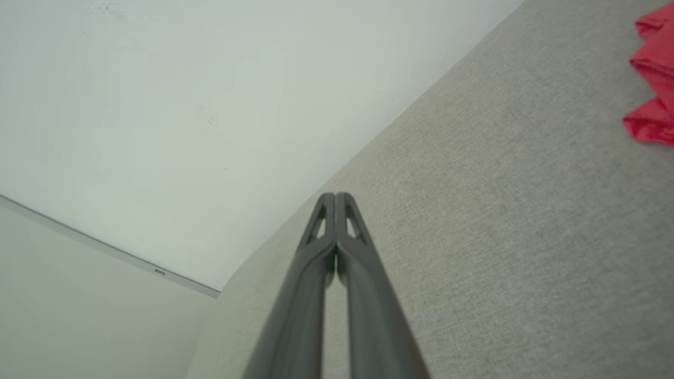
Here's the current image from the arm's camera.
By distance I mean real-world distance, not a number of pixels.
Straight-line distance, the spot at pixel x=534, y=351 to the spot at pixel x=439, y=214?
12.1 centimeters

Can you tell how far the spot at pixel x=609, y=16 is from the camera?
22.1 centimeters

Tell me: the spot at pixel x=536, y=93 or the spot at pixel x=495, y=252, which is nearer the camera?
the spot at pixel x=495, y=252

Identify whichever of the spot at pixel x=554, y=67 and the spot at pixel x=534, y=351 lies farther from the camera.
the spot at pixel x=554, y=67

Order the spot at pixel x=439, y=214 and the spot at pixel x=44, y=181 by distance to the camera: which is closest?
the spot at pixel x=439, y=214

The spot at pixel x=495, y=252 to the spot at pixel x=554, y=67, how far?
17.2 centimeters

